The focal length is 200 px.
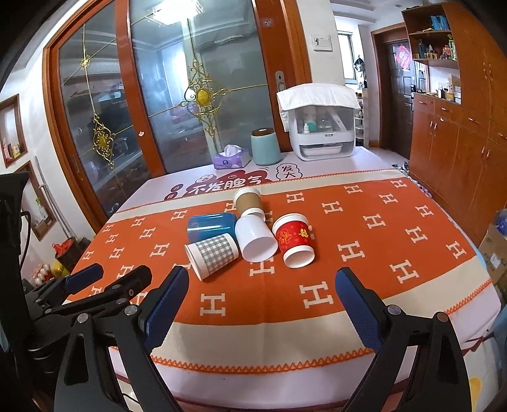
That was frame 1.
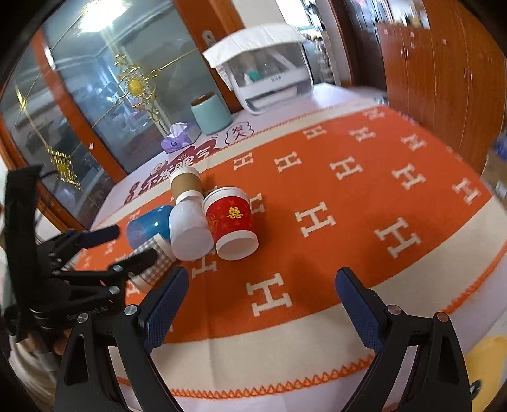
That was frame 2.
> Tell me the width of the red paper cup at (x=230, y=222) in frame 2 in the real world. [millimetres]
58 millimeters, roughly.
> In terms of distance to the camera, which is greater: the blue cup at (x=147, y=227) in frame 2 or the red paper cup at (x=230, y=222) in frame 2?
The blue cup, it's more distant.
